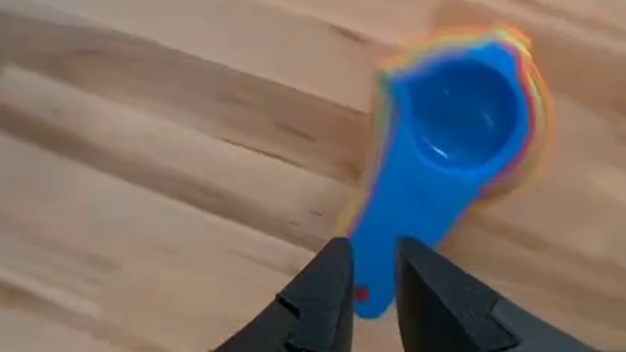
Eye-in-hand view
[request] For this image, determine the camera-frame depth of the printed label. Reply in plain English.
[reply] This image doesn't seem to have a printed label in it.
